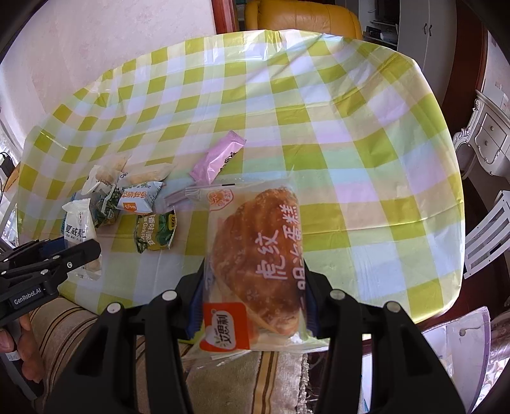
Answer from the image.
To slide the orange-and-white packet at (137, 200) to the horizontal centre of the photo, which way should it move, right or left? Right.
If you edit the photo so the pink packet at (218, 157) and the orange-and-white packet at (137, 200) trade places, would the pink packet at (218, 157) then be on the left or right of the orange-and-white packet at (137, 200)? Left.
